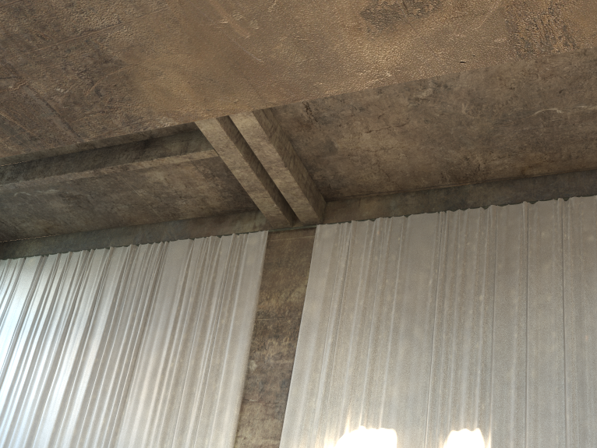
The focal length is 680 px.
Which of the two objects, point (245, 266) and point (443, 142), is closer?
point (443, 142)

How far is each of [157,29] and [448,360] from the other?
871 cm

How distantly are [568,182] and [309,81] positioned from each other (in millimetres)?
9744

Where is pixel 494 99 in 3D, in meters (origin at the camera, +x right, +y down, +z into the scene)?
(3.16, -1.98, 11.42)

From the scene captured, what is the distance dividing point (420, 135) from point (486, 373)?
14.2 ft

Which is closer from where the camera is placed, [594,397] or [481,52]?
[481,52]

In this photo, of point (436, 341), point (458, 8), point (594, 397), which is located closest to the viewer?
point (458, 8)

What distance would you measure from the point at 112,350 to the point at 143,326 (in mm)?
820

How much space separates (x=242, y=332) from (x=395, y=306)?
3065mm

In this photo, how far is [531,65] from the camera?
10756 mm

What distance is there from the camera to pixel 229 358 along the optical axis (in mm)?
12941

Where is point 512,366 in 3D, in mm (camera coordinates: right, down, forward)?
(3431, 2265, 10707)

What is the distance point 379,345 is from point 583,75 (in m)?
5.33

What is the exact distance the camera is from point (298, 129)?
1273cm

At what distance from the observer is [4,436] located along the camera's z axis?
14094mm

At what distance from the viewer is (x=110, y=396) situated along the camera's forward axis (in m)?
13.5

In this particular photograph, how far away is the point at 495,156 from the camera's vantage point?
12.5 meters

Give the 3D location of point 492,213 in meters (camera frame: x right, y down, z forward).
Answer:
(3.50, -0.17, 12.45)

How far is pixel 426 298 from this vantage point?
12.0 m

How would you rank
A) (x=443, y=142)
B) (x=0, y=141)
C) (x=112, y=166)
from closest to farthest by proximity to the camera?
(x=0, y=141) < (x=443, y=142) < (x=112, y=166)

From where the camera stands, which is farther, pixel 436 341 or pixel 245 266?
pixel 245 266

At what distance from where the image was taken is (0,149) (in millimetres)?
4936

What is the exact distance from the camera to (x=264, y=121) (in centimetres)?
1215
